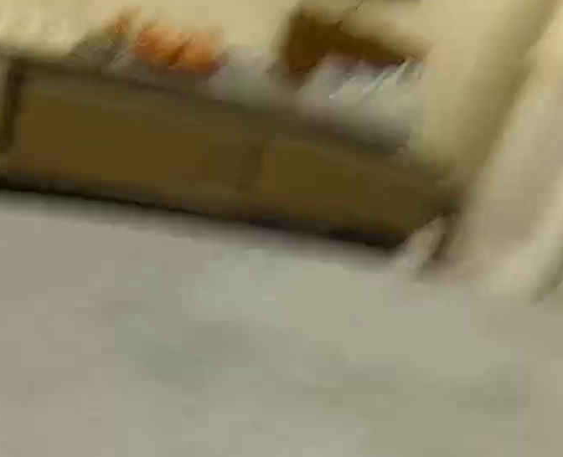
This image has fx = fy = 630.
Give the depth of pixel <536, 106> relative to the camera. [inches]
72.2 in.
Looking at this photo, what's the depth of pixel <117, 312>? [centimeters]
44.7 cm.
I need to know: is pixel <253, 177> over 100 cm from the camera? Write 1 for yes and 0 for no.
1
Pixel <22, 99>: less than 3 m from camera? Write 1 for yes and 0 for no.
1
